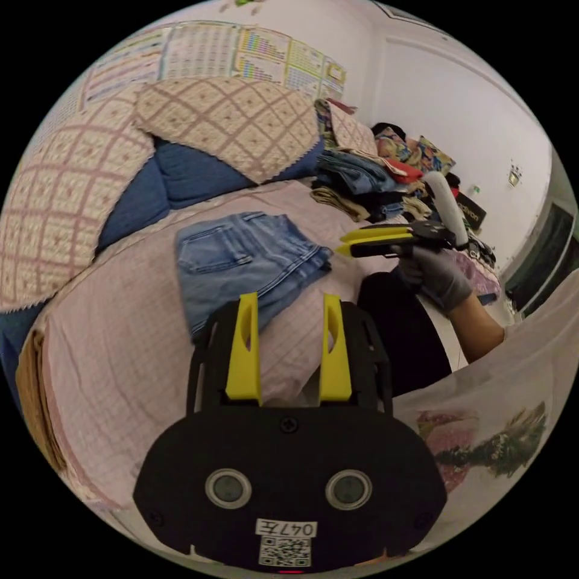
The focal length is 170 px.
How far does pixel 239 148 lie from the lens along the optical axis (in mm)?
642

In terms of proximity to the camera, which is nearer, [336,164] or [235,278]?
[235,278]

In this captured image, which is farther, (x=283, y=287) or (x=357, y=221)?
(x=357, y=221)

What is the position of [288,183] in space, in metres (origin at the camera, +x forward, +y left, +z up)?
(0.947, 0.018, 0.710)

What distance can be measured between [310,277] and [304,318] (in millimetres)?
122

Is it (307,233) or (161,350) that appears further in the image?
(307,233)

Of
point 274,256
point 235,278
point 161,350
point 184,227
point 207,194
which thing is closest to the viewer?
point 161,350

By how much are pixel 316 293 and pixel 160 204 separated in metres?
0.783

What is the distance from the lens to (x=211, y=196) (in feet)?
2.374

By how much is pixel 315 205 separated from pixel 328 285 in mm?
529

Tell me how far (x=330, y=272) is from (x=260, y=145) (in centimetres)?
81.9

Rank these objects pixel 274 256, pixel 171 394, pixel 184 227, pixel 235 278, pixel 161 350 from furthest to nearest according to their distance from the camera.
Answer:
pixel 184 227, pixel 274 256, pixel 235 278, pixel 161 350, pixel 171 394

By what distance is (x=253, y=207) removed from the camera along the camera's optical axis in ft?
2.263

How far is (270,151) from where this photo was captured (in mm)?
757

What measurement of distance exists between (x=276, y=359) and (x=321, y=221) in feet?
1.993

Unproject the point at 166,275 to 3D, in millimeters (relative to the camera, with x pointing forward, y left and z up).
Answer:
(401, 353, 53)

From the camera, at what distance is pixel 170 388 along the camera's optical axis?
9.41 inches

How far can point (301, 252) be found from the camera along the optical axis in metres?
0.478

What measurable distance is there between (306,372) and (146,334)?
0.363 meters

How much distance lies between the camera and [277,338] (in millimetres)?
356

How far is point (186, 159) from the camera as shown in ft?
1.735

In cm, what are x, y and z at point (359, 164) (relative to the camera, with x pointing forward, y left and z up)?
(68.1, -34.9, 67.0)

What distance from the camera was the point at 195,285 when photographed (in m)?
0.376
